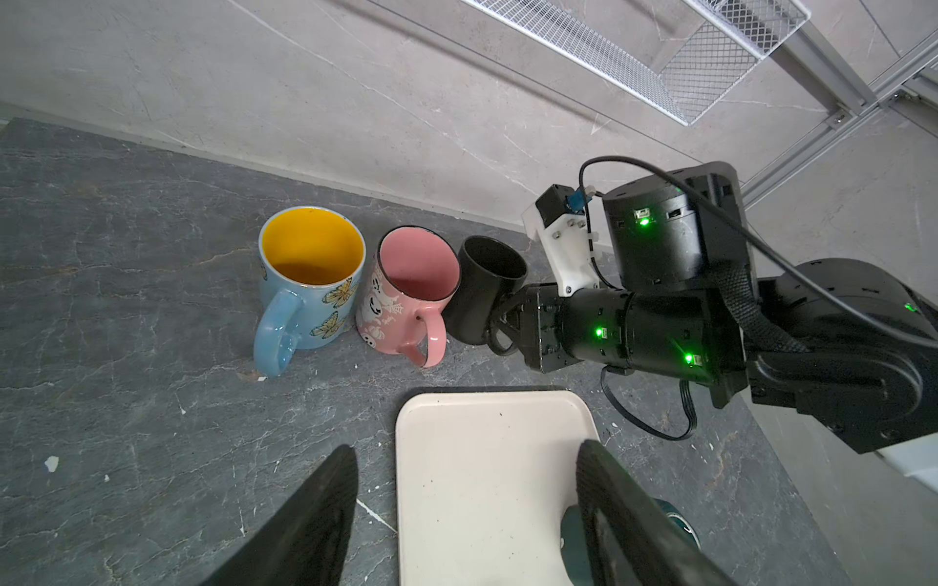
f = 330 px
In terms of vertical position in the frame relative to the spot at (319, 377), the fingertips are further down.
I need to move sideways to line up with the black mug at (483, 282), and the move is 2 cm right.
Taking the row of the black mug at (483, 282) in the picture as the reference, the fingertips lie below it.
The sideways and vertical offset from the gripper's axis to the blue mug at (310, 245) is 15 cm left and 3 cm down.
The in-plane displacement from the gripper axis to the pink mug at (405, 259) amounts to 6 cm left and 6 cm down.
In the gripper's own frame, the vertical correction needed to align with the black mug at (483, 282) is 7 cm down.
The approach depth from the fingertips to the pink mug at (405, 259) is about 27 cm.
